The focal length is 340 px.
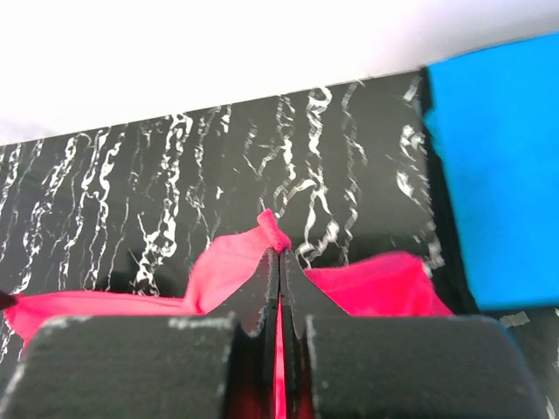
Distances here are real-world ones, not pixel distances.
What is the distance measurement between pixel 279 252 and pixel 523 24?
1.123 ft

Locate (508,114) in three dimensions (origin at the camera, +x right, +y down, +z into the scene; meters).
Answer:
(0.180, -0.078, 0.269)

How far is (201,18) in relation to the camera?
33.5 cm

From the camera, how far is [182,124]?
501 millimetres

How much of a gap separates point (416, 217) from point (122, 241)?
389 millimetres

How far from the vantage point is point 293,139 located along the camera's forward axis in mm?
419

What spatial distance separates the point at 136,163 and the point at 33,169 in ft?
0.848

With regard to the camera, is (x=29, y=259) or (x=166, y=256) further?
(x=29, y=259)

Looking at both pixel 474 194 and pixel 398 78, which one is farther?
pixel 398 78

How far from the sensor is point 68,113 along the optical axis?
0.538m

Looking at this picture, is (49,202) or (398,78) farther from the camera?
(49,202)

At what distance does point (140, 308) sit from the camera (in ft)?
1.311

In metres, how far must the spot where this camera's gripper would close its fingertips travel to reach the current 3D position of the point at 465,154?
0.211

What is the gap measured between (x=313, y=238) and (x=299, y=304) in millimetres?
288

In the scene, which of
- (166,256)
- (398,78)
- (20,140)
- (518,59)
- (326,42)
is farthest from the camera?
(20,140)

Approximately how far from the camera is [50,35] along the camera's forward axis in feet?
1.216

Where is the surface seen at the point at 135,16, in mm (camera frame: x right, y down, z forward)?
(-146, -196, 336)

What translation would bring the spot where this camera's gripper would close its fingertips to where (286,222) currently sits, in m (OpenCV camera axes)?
(0.006, -0.009, 0.242)

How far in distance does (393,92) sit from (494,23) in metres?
0.108

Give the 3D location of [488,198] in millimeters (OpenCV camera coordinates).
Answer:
(163, -12, 270)

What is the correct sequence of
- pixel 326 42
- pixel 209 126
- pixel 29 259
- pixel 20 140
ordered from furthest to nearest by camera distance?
pixel 20 140 → pixel 29 259 → pixel 209 126 → pixel 326 42

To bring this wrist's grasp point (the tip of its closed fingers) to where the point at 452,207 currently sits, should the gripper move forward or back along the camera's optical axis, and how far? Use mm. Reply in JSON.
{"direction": "forward", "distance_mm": 136}

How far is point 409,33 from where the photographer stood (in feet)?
1.099

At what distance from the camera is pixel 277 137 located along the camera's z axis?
428 mm

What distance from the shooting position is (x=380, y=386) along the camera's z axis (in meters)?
0.030

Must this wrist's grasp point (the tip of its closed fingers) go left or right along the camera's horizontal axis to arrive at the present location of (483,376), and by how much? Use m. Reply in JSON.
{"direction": "right", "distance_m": 0.020}

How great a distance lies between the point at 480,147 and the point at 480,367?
290 millimetres
